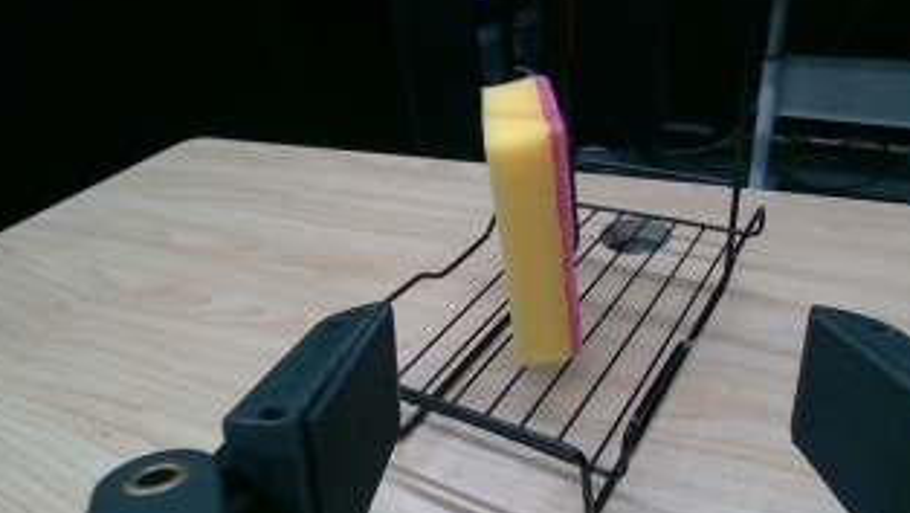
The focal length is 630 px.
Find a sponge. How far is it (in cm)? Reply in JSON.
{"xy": [523, 128], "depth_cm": 23.5}
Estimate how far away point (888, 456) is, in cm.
7.9
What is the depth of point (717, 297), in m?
0.37
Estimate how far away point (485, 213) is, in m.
0.49
